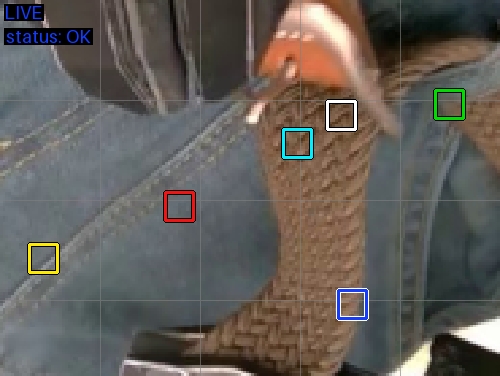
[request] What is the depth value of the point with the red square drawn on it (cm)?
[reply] 23.1 centimeters
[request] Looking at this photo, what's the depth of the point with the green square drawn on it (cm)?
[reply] 19.8 centimeters
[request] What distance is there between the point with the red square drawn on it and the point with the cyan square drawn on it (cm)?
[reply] 7.7 centimeters
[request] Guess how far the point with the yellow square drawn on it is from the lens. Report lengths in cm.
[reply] 24.1 centimeters
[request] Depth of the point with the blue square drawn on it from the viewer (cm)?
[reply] 18.0 centimeters
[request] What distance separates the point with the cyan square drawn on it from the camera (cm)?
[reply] 16.3 centimeters
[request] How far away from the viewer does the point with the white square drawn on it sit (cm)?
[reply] 15.8 centimeters
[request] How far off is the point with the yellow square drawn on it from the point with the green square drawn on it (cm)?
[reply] 13.7 centimeters
